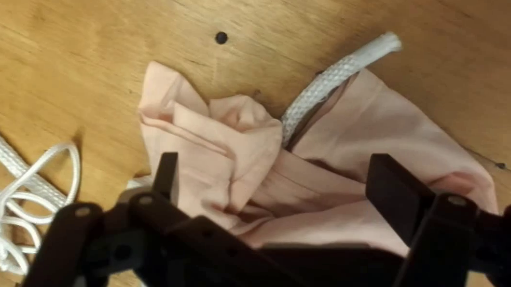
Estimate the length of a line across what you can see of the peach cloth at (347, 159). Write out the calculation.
Real size ≈ 23.0 cm
Edge pixels: (146, 149), (482, 167)
Apparent size = sqrt((482 - 146)^2 + (167 - 149)^2) = 336 px
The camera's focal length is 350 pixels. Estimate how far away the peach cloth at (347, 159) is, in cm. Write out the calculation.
Distance = focal length * real size / apparent size = 350 * 23.0 / 336 = 24.0 cm
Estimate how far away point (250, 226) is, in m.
0.244
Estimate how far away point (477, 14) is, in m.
0.236
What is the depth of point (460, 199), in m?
0.115
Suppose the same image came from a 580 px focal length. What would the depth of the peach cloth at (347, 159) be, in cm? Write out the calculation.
Distance = focal length * real size / apparent size = 580 * 23.0 / 336 = 39.7 cm
